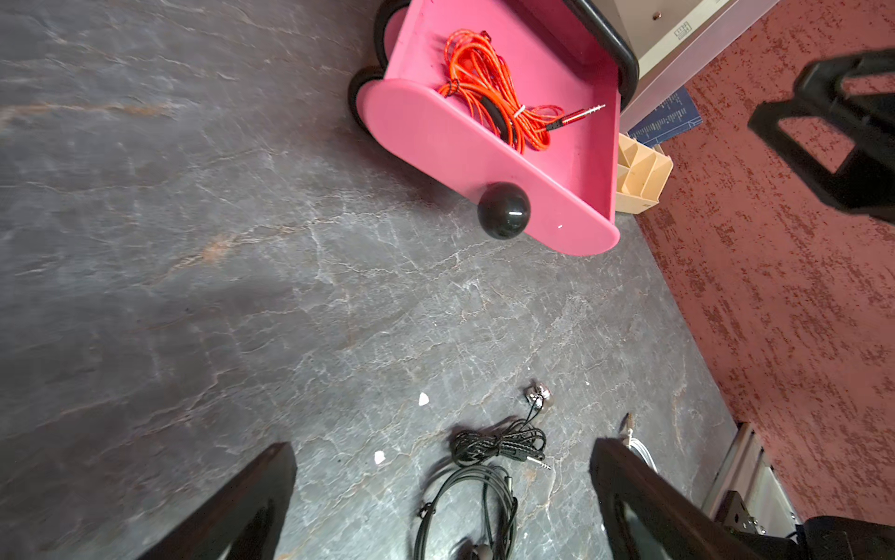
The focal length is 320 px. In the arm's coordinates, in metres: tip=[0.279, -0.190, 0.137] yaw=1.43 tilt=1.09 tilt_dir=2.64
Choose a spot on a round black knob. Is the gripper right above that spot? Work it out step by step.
Round black knob: pixel (505, 206)
Spot straight below the gripper: (323, 461)
Offset right in the picture ≈ 0.042 m
Offset up in the picture ≈ 0.113 m
Picture right, in the arm's axes = (cos(yaw), sin(yaw)) = (cos(1.43), sin(1.43)) = (0.140, 0.990)
Picture up, in the arm's axes = (-sin(yaw), cos(yaw)) = (-0.990, 0.140)
Move = offset right * picture right + offset up * picture up = 0.042 * (0.140, 0.990) + 0.113 * (-0.990, 0.140) = (-0.106, 0.057) m
New position = tip + move = (0.279, -0.190) + (-0.106, 0.057) = (0.173, -0.133) m
Distance to move = sqrt((-0.106)^2 + 0.057^2) = 0.120 m
Lined up (within 0.02 m)? 0.120 >= 0.02, so no
